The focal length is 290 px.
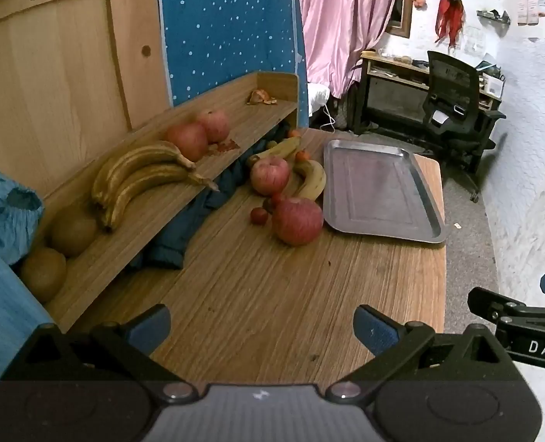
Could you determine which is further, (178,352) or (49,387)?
(178,352)

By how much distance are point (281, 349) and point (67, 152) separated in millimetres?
351

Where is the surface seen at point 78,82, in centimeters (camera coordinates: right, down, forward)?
(-23.9, -18.0, 26.8)

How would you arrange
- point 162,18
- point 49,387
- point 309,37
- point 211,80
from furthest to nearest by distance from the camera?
point 309,37
point 211,80
point 162,18
point 49,387

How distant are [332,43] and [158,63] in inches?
85.83

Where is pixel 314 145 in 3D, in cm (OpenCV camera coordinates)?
(9.3, -16.9, 61.6)

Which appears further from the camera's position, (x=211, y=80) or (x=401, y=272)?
(x=211, y=80)

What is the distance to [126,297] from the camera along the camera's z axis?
1.035 ft

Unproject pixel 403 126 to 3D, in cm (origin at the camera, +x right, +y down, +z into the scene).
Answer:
(121.1, -88.7, 236.2)

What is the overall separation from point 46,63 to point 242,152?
1.106ft

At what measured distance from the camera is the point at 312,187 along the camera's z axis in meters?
0.439

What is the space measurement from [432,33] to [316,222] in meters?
2.493

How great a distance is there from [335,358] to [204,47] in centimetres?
52.7

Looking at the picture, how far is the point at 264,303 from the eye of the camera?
31.9 centimetres

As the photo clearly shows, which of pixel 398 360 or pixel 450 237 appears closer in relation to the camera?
pixel 398 360

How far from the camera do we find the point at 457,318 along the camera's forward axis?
104.1 cm

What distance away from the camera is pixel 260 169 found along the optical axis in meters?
0.441

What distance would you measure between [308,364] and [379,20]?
2557 millimetres

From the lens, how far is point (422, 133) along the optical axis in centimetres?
230.5

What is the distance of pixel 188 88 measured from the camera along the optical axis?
17.89 inches

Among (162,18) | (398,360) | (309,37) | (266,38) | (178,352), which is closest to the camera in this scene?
(398,360)

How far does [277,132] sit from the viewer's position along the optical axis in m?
0.603

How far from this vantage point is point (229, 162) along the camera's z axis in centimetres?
43.8
